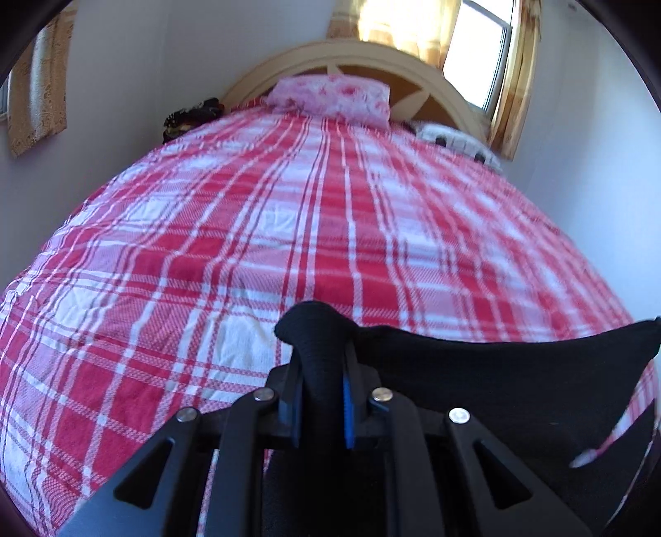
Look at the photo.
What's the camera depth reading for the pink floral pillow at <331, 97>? 87.8 centimetres
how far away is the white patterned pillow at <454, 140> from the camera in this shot 110.4 centimetres
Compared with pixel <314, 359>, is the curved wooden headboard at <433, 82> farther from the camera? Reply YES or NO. YES
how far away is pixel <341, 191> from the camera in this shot 35.9 centimetres
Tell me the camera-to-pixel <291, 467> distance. 7.7 centimetres
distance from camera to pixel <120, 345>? 13.3 centimetres
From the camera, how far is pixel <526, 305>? 25.8 centimetres
